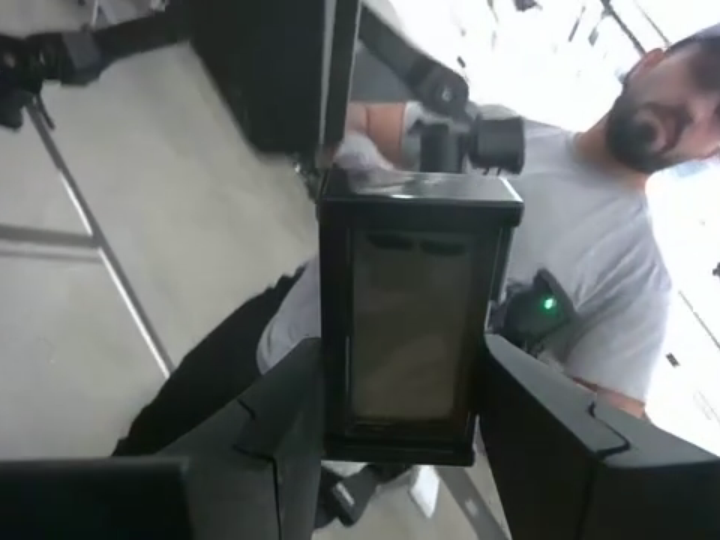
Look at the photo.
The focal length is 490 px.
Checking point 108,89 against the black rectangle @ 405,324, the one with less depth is the black rectangle @ 405,324.
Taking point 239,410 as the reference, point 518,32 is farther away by 288 cm.
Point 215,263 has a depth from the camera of 288 cm.
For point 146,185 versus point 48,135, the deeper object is point 146,185.
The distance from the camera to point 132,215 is 244 cm.
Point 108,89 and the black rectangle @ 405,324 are 356 cm apart.
